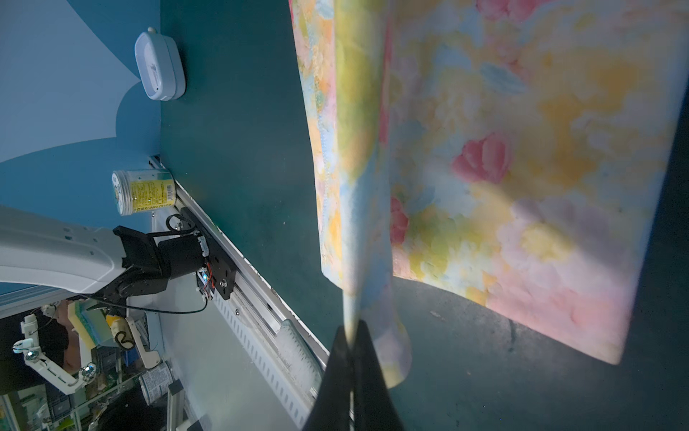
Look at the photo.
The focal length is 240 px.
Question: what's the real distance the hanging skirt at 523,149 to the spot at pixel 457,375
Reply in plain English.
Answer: The vector from the hanging skirt at 523,149 to the spot at pixel 457,375 has a length of 16.2 centimetres.

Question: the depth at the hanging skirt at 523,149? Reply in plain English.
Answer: The estimated depth of the hanging skirt at 523,149 from the camera is 14.0 centimetres.

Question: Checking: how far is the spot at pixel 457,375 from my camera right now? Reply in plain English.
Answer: Looking through the camera, the spot at pixel 457,375 is about 18.9 centimetres away.

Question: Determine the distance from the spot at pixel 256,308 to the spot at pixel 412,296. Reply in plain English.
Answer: The distance of the spot at pixel 256,308 from the spot at pixel 412,296 is about 26.0 centimetres.

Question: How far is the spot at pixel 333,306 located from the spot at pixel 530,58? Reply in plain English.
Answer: Taking depth into account, the spot at pixel 333,306 and the spot at pixel 530,58 are 24.9 centimetres apart.

